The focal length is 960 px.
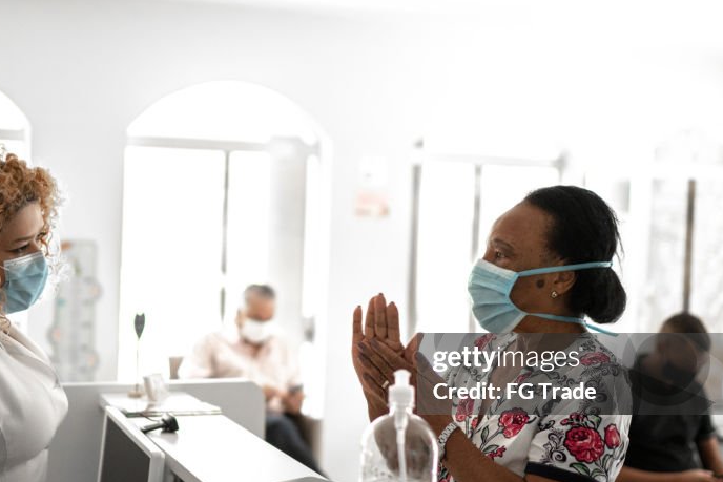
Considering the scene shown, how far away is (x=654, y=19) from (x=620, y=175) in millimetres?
1156

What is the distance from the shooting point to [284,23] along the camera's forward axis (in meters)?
5.08

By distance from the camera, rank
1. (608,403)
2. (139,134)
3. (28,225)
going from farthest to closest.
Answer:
(139,134) → (28,225) → (608,403)

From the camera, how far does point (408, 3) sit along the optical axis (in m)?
4.82

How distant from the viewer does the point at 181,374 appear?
493cm

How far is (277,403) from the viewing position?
5.00 meters

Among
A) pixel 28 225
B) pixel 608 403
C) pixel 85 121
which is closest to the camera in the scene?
pixel 608 403

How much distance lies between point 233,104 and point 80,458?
3.90 meters

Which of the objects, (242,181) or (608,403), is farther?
(242,181)

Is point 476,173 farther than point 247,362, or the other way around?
point 476,173

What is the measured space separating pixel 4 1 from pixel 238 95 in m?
1.73

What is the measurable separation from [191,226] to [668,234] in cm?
306

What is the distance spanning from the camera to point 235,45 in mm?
4980

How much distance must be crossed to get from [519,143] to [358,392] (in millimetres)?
2023

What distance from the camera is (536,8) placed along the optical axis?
193 inches

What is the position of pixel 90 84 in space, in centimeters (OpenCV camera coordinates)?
(-133, -77, 469)

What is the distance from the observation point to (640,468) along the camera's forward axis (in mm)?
3417

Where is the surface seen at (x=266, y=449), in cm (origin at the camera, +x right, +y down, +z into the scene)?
(-19, 42, 191)

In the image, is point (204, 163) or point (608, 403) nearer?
point (608, 403)

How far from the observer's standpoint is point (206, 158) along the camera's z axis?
5.78 meters

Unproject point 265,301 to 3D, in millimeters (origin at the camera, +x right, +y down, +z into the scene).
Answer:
(-509, 323, 5062)

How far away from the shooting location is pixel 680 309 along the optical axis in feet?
20.9

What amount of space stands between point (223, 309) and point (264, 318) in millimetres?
1008
